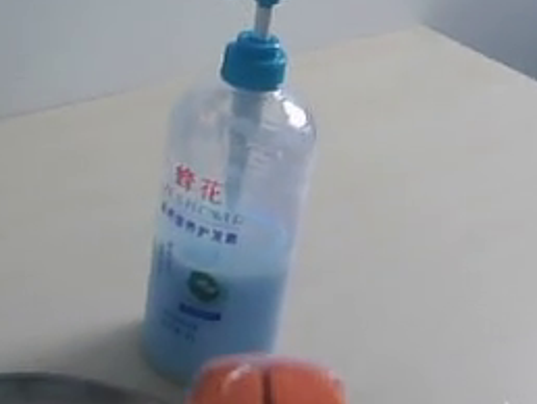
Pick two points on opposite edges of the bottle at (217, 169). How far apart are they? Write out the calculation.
Real span ≈ 7.9 cm
Opposite edges: (164, 161), (306, 183)
Span in the image = √((306 − 164)² + (183 − 161)²) = 144 px
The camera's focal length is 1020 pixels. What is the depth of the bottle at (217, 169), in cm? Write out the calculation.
Depth = focal length × real span ÷ span in the image = 1020 × 7.9 ÷ 144 = 56.0 cm
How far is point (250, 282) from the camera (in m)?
0.58
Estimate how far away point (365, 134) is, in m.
0.94
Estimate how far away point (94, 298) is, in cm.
67.3
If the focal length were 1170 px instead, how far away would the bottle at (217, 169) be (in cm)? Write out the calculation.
Depth = focal length × real span ÷ span in the image = 1170 × 7.9 ÷ 144 = 64.2 cm
